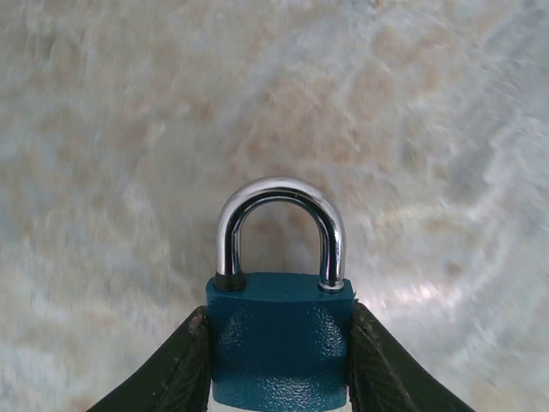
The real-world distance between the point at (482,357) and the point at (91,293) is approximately 0.134 m.
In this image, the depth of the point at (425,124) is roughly 0.095 m.
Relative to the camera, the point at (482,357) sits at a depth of 0.118 m.
